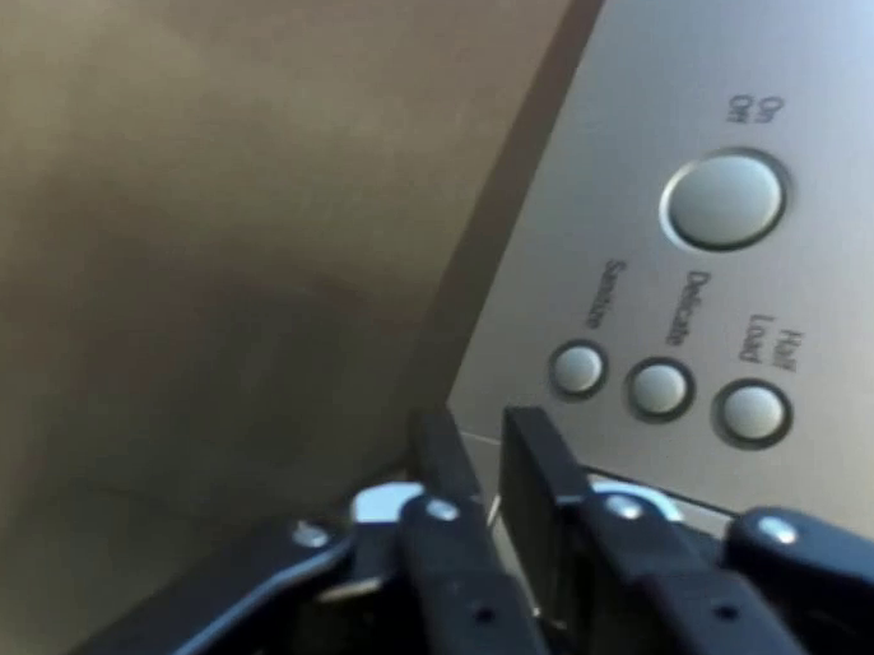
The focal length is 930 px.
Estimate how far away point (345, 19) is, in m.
0.315
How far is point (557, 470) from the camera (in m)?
0.142
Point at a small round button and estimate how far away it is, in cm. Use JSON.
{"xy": [723, 200], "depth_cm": 19.0}
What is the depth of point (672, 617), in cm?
9.7
